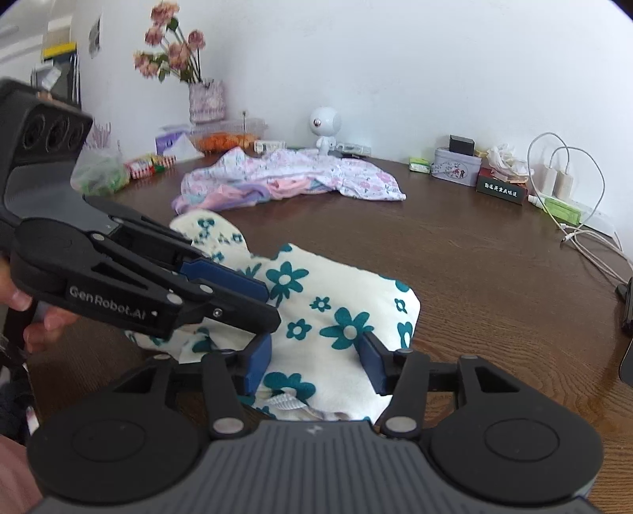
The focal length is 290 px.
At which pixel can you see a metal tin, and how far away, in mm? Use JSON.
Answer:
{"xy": [455, 170], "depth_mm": 557}

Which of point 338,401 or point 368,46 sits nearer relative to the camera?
point 338,401

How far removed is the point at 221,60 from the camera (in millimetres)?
837

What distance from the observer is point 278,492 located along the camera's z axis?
0.122 ft

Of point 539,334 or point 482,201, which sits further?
point 482,201

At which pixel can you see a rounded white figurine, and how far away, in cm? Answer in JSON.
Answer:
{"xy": [325, 129], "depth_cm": 66.5}

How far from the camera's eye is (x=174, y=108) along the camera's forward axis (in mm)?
1167

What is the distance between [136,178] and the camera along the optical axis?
640 mm

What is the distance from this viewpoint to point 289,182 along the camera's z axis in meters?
0.45

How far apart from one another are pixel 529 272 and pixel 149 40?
1.20m

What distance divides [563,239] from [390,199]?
1.010 ft

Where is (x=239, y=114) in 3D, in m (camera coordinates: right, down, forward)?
(-0.266, -0.535, 0.910)

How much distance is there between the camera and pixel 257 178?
1.448 ft

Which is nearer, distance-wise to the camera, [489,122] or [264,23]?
[489,122]

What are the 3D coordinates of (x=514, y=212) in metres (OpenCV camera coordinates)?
(0.359, -0.101, 0.443)

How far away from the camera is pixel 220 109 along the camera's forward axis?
895mm

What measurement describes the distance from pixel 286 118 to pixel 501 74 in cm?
62.2

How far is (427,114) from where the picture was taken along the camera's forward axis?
598 mm

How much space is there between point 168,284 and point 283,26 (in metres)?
0.91
